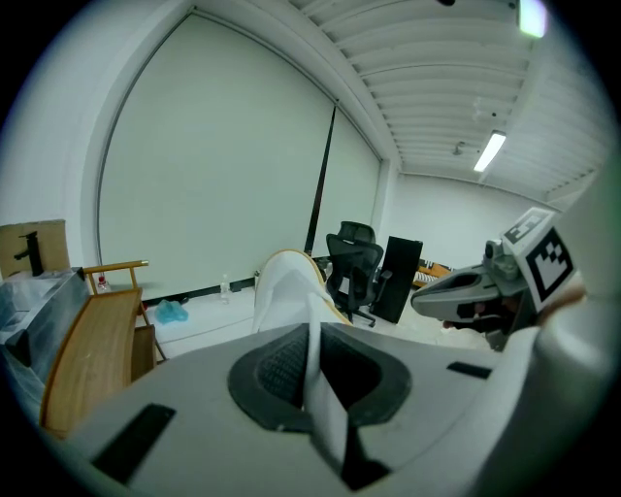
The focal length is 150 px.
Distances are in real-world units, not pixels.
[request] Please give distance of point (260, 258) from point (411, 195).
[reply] About 12.5ft.
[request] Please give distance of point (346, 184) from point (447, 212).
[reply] About 9.2ft.
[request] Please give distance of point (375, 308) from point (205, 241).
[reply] About 6.5ft.
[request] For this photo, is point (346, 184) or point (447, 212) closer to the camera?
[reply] Point (346, 184) is nearer.
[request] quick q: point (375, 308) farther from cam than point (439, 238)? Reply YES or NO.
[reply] NO
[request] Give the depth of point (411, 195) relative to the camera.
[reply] The depth is 10.4ft.
